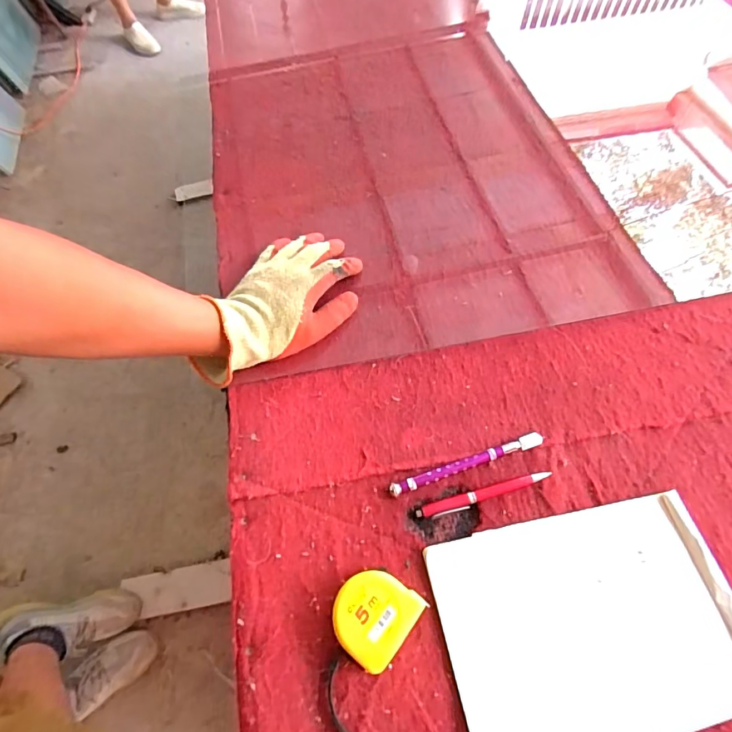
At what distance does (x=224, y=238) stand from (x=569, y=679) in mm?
601

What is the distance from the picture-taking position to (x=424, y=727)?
0.362m

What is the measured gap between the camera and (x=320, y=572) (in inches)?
16.32

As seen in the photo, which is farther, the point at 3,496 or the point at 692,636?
the point at 3,496

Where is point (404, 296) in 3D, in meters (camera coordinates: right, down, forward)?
(0.048, -0.087, 0.558)

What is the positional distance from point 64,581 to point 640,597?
1.357 metres

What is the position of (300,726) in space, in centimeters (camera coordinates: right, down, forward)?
(-5.3, 29.2, 36.1)

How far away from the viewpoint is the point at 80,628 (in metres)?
0.984

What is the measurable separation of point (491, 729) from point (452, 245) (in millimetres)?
519

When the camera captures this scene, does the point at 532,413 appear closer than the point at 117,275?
No

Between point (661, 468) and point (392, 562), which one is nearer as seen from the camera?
point (392, 562)

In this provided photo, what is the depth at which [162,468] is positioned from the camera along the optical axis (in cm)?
131.5

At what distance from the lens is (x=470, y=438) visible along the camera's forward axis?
478 mm

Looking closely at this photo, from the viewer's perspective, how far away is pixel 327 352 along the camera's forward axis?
0.524 metres

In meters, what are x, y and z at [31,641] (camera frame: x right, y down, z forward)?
(-0.693, 0.570, 0.924)

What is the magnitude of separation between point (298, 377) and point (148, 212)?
5.349 feet

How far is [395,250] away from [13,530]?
135.4 cm

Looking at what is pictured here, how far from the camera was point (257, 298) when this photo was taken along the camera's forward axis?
491 millimetres

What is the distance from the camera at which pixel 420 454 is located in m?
0.469

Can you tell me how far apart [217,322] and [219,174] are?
33.9cm

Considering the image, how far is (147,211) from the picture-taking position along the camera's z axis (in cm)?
178.3

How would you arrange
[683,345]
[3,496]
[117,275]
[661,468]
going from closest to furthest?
1. [117,275]
2. [661,468]
3. [683,345]
4. [3,496]

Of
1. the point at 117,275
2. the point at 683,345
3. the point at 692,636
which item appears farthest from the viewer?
the point at 683,345
